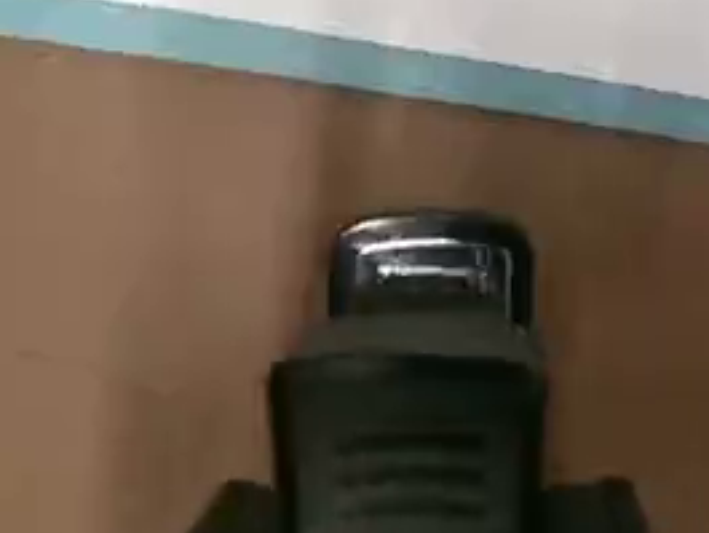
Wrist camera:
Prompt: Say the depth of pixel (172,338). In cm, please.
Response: Depth: 20.9cm.

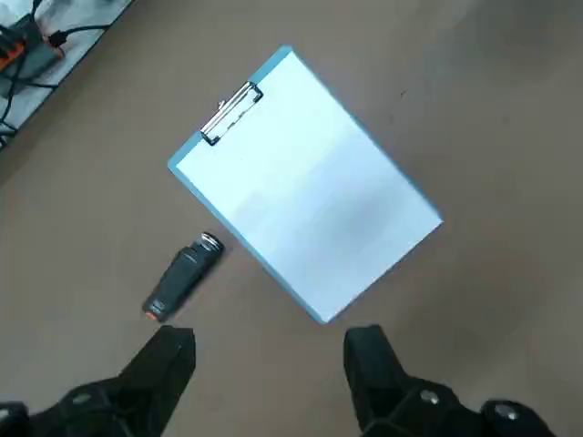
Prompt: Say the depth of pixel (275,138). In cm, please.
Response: Depth: 45.8cm.

